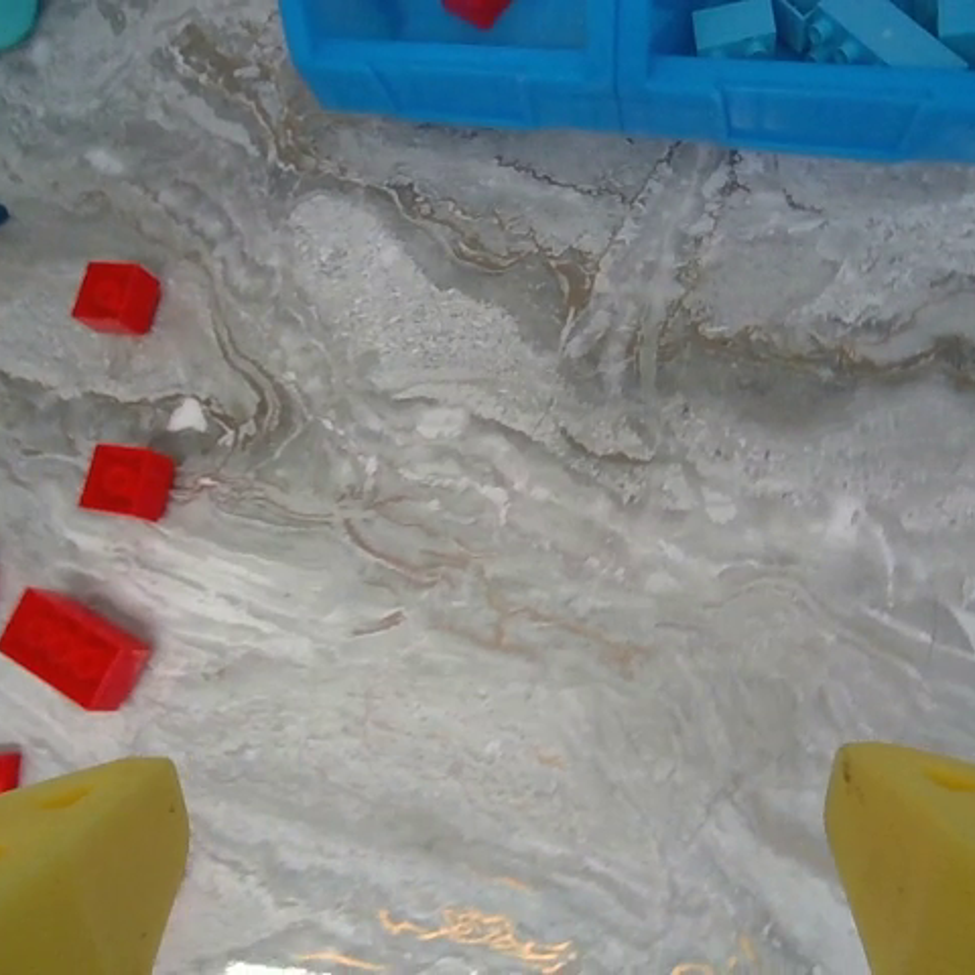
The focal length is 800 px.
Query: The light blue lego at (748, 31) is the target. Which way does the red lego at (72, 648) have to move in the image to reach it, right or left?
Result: Right
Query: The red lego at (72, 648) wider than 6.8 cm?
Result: No
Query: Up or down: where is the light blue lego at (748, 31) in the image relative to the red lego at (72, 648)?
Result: Up
